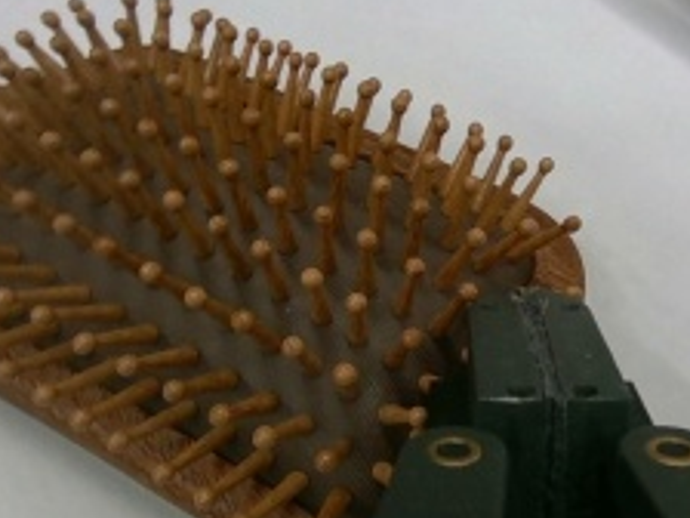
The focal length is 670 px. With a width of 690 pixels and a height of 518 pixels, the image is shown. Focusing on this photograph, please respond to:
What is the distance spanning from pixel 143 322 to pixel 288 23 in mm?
115

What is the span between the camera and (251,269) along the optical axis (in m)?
0.108

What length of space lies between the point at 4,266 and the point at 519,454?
0.082m

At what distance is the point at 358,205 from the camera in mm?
119

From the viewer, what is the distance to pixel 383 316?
0.336ft

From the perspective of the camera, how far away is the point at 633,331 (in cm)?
13.1

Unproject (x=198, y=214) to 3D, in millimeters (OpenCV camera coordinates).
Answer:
(-23, -7, 114)

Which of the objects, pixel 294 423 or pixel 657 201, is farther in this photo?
pixel 657 201

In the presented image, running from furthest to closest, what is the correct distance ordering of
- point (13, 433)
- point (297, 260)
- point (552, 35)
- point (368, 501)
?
point (552, 35)
point (13, 433)
point (297, 260)
point (368, 501)

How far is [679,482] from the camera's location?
5.8cm

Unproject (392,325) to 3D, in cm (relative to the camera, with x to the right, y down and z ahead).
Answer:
(0.7, 1.0, 10.1)

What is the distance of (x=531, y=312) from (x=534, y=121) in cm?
8.7

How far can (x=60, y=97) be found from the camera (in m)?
0.126

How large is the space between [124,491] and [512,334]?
7.8 cm

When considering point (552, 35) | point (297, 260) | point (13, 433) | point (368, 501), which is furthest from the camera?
point (552, 35)

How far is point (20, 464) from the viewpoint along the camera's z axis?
0.129 metres

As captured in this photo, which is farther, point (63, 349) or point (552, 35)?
point (552, 35)

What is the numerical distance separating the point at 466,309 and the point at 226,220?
3.8 cm

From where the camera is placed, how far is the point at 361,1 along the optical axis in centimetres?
19.6

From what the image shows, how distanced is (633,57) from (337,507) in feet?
0.487

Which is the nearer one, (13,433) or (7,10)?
(13,433)

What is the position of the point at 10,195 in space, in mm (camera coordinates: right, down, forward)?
(-53, -10, 119)

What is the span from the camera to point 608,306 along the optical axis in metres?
0.135
